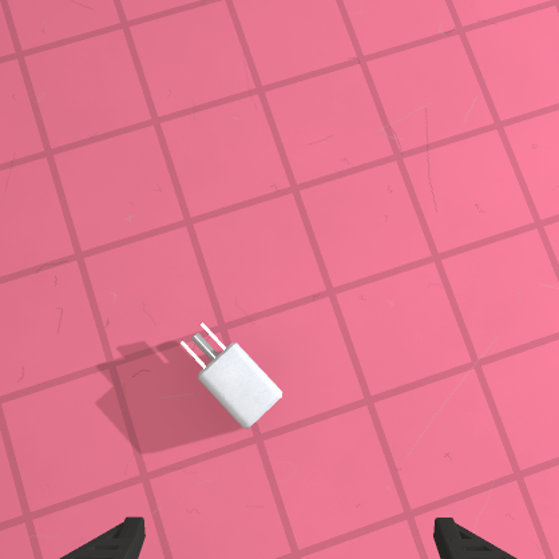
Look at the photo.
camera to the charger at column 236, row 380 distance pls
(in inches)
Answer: Somewhere near 11.0 inches.
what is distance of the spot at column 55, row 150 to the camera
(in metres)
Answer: 0.331 metres, roughly.
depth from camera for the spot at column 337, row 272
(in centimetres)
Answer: The depth is 32.0 centimetres.
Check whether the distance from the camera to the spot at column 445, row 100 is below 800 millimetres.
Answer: yes
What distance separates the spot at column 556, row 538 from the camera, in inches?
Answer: That's 11.6 inches.
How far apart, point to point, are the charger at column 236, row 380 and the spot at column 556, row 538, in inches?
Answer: roughly 7.0 inches
